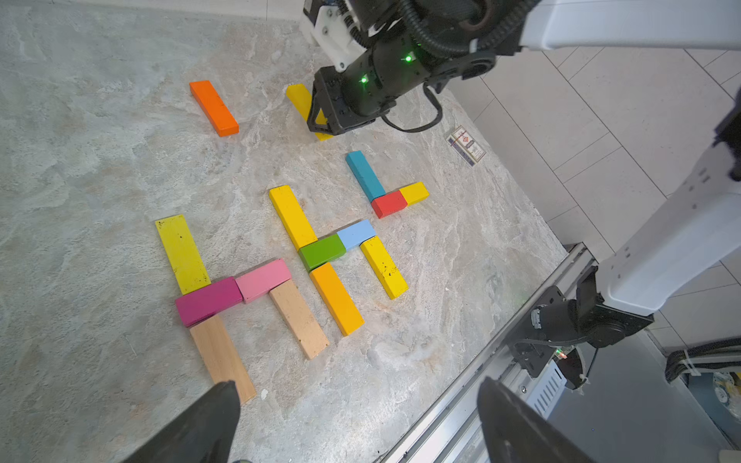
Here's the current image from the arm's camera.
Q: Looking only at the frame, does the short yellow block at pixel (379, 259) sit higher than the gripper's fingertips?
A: Yes
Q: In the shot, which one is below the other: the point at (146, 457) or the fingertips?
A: The point at (146, 457)
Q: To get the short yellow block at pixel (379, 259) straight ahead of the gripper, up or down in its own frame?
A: Down
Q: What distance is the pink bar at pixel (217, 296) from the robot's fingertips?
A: ~24.3 cm
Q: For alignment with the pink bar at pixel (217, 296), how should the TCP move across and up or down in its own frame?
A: Left 15.5 cm, down 8.8 cm
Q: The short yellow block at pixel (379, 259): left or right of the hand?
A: Right
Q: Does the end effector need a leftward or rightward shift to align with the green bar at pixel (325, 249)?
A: Left
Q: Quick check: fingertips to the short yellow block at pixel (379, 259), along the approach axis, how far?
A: ~26.8 cm
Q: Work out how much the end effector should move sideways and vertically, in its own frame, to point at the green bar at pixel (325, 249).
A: Left 4.7 cm, down 8.0 cm
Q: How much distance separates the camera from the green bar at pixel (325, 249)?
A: ~35.4 cm
